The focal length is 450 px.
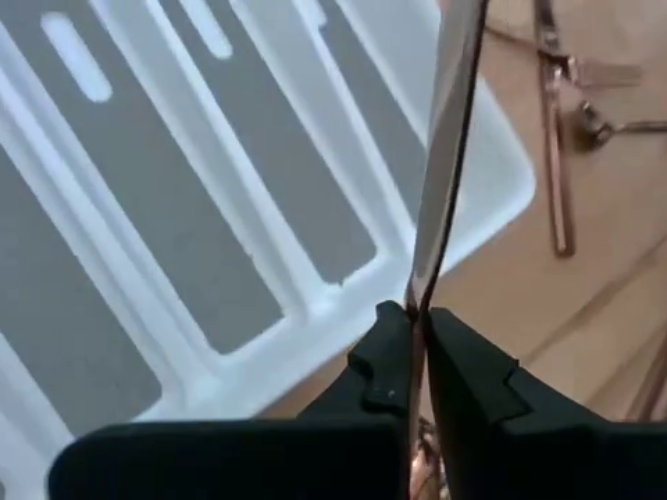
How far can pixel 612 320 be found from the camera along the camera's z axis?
1.001 feet

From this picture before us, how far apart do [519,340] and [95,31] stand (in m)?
0.276

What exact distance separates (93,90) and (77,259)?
0.237ft

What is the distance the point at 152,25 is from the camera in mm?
214

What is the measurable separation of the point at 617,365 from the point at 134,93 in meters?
0.340

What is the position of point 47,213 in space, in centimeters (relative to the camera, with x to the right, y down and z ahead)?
(-11.3, -1.5, 18.9)

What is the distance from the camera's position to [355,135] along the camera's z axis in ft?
0.792

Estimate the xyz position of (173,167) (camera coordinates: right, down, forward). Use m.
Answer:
(-0.070, -0.037, 0.207)

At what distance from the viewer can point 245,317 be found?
207mm

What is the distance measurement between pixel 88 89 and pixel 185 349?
4.64 inches

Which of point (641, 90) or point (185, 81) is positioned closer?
point (185, 81)

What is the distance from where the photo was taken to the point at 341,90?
0.242 m

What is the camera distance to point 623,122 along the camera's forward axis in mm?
346

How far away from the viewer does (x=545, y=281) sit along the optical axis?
287 millimetres

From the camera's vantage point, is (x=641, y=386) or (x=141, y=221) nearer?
(x=141, y=221)

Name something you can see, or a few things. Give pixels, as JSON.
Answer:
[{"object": "shaft", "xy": [432, 238]}]

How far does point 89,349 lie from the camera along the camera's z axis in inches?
7.41
